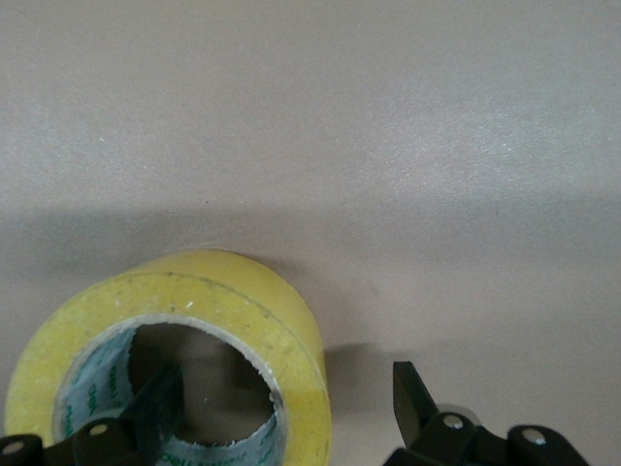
<question>whats the distance gripper tips -> the tape located at column 70, row 379
In mm, please. Leave out the unit.</question>
<answer>82</answer>
